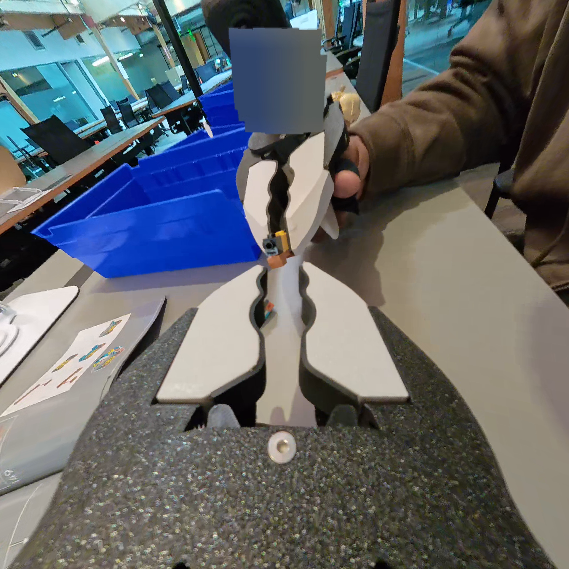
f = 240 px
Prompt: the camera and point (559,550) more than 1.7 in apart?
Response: yes

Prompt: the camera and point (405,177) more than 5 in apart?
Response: yes

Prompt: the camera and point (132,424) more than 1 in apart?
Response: yes

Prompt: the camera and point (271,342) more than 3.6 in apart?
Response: yes

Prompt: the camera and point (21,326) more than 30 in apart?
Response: no

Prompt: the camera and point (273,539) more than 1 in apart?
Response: yes

